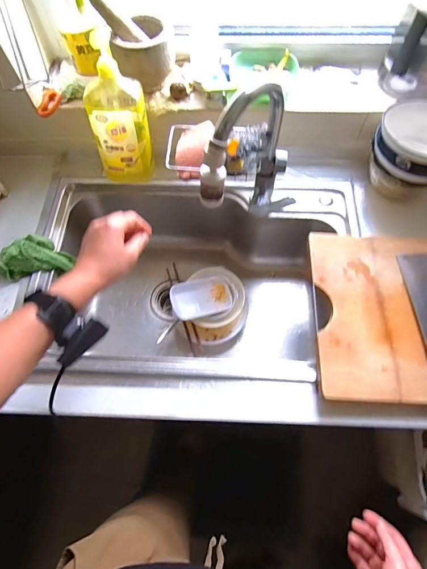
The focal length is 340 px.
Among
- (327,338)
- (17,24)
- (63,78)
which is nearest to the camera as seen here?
(327,338)

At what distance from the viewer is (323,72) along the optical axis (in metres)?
0.758

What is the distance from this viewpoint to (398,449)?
26.66 inches

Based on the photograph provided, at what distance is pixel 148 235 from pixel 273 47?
1.791 ft

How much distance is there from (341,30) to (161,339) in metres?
0.796

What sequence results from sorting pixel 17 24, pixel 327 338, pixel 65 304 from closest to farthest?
pixel 65 304 < pixel 327 338 < pixel 17 24

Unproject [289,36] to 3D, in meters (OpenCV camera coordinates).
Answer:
(0.167, -0.546, 0.747)

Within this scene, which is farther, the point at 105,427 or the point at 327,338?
the point at 105,427

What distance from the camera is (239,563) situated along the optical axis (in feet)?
3.065

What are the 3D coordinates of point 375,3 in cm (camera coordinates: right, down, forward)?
(37.6, -65.2, 78.8)

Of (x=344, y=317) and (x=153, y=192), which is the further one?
(x=153, y=192)

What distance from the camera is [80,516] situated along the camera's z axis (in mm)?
1056

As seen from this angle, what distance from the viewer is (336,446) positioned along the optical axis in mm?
1225

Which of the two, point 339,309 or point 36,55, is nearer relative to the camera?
point 339,309

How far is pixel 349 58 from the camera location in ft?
2.498

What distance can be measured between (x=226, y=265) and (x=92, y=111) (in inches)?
18.62

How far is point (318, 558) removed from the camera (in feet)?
3.615

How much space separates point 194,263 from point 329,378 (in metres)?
0.483

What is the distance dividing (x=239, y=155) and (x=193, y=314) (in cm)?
35.3

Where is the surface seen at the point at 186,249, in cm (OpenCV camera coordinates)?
(-7.2, -9.5, 91.2)

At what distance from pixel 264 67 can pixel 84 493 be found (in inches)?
51.42

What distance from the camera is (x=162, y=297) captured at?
35.00 inches

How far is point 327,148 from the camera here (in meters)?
0.794
